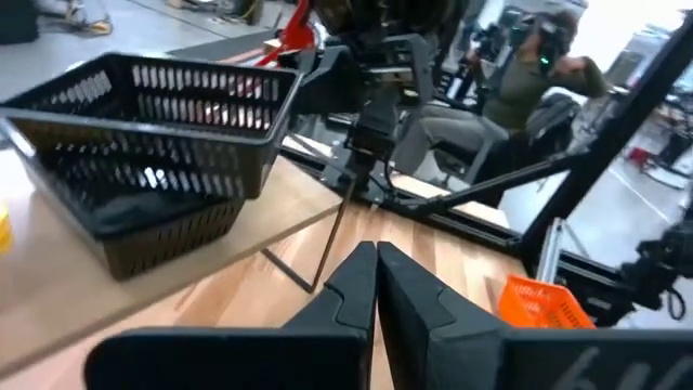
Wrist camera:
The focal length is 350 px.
In this image, which is closer: point column 275, row 193 or point column 504, row 235?
Answer:
point column 275, row 193
From the camera's point of view, how much farther is point column 410, row 66 than point column 55, row 128 in millimeters? Just the number.
Answer:
118
I'd like to know the distance between point column 598, row 221 and point column 410, row 66. Report lengths in millimeters. Just the number.
Answer:
3631
Point column 598, row 221: less than 5000 millimeters from camera? (Y/N)
Answer:
Y
Which is nearer to the camera, would you say: point column 109, row 250 or point column 119, row 347?
Answer:
point column 119, row 347
How far are point column 504, row 235 and point column 119, row 347 from each other in millimeters? Just the number.
Answer:
764
